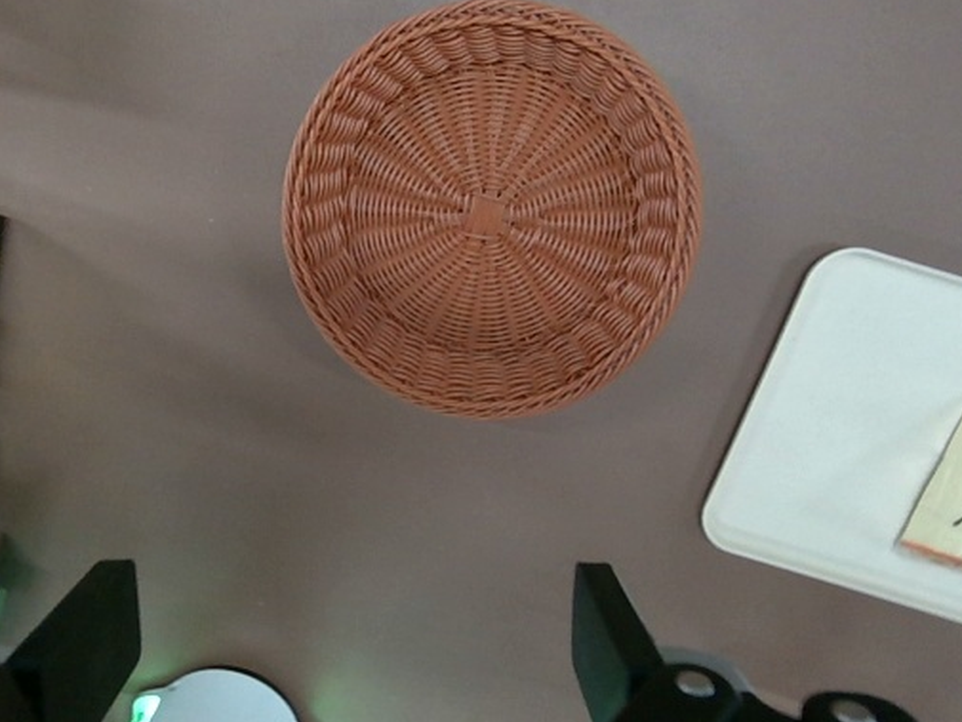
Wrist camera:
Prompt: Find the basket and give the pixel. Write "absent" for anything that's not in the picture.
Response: x=492, y=206

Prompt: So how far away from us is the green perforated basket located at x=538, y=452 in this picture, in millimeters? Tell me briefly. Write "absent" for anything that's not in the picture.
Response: absent

